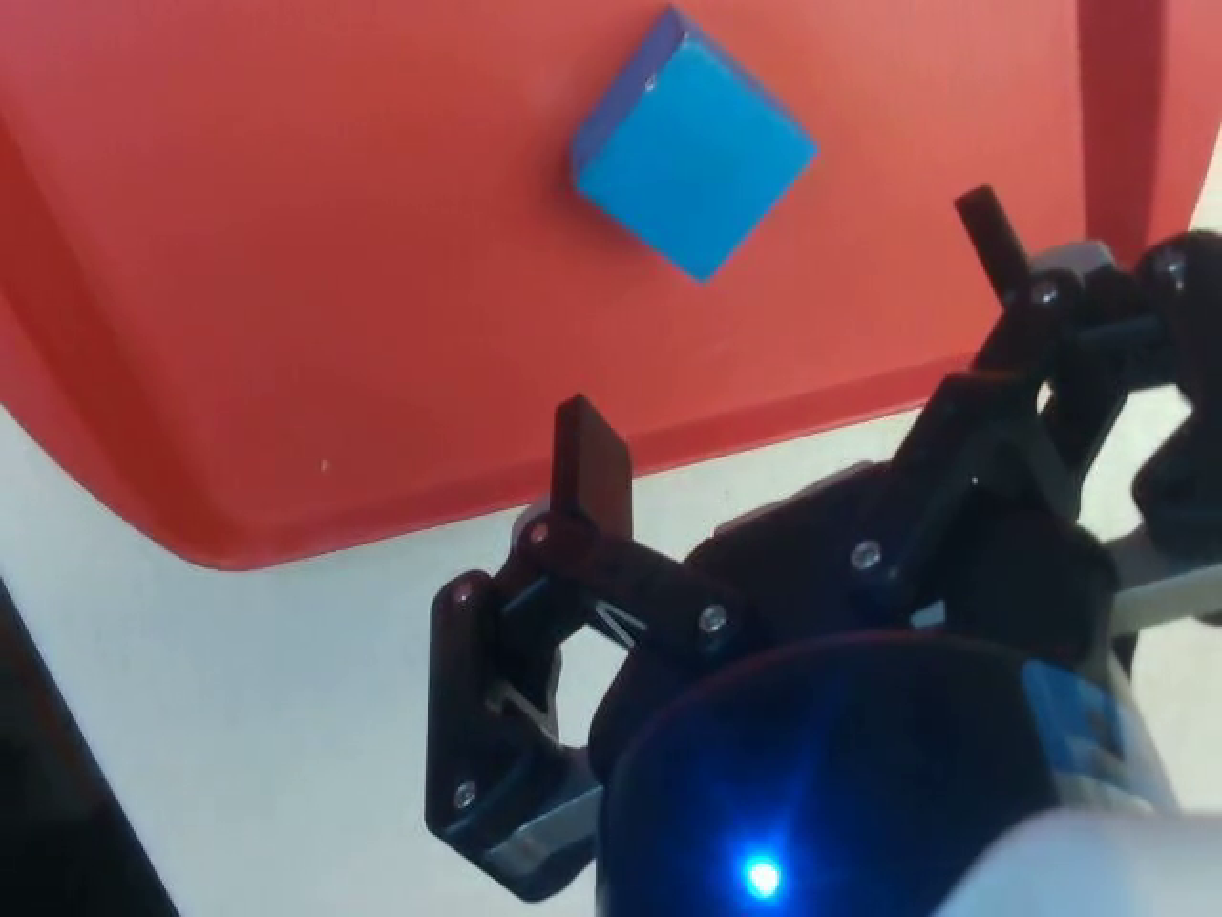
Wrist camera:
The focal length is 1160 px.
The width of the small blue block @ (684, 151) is 2.3 inches.
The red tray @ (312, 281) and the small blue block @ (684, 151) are 5.4 inches apart.
